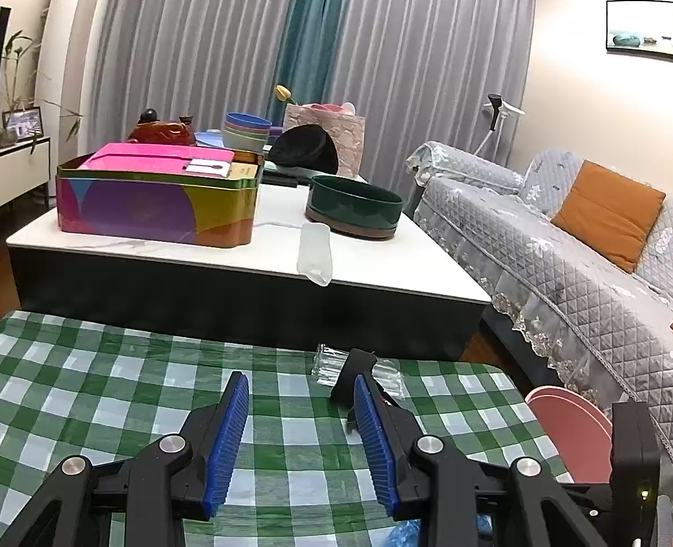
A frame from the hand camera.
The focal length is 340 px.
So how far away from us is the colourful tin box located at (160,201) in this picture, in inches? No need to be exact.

I'd say 12 inches.

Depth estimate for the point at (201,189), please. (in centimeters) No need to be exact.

Estimated at 31 centimeters.

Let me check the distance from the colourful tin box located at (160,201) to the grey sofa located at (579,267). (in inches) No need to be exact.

Somewhere around 38 inches.

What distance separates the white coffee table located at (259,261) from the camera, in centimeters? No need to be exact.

About 34 centimeters.

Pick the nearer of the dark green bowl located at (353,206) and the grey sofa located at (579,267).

The dark green bowl, I think.

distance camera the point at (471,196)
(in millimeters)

Roughly 1348 millimeters.

